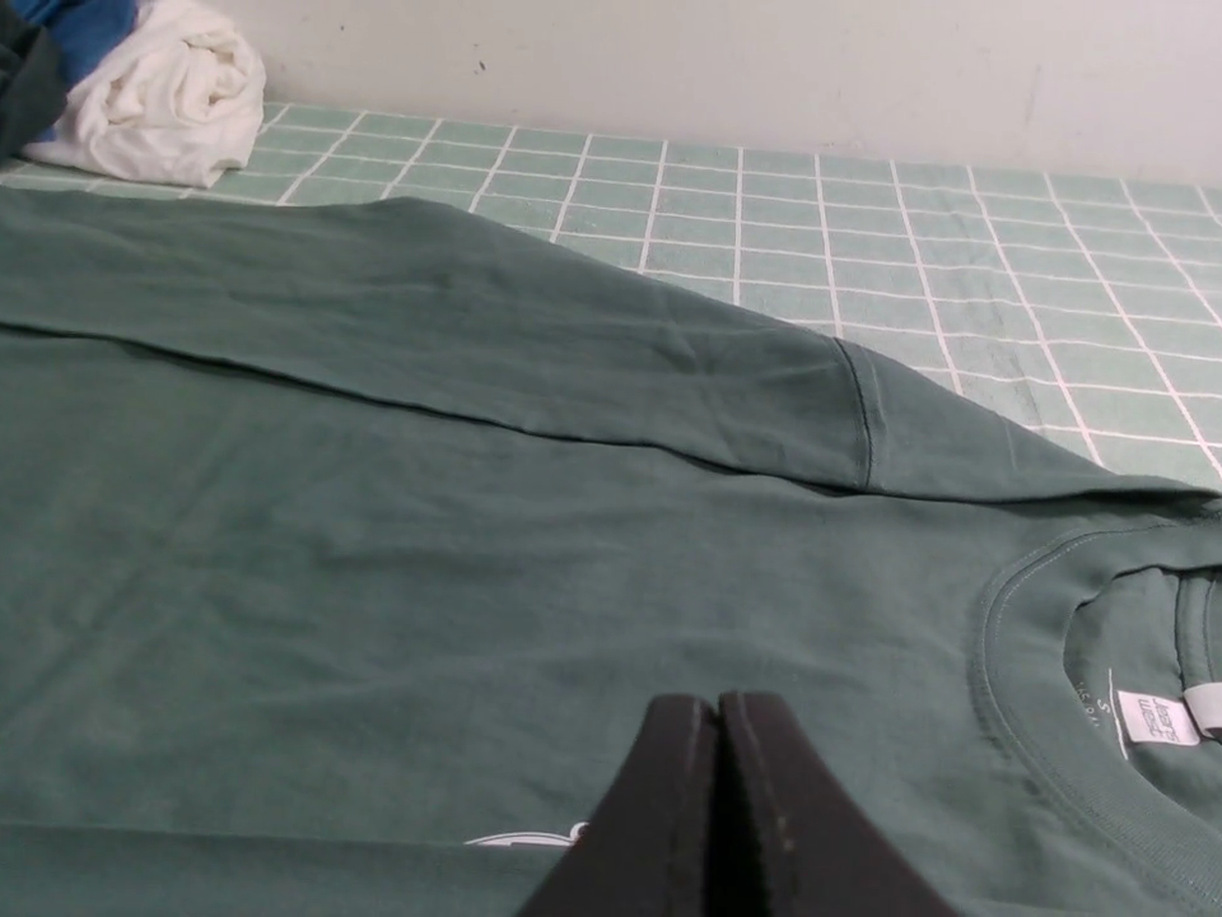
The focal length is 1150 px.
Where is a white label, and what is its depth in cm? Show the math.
Location: (1156, 715)
Edges: (1123, 716), (1191, 720)
Size in pixels = sqrt((1191 - 1123)^2 + (720 - 716)^2) = 68 px
Real size ≈ 2.0 cm
Distance from the camera = focal length * real size / size in pixels = 1150 * 2.0 / 68 = 33.8 cm
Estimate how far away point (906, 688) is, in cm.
34.5
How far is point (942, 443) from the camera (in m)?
0.455
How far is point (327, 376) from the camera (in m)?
0.458
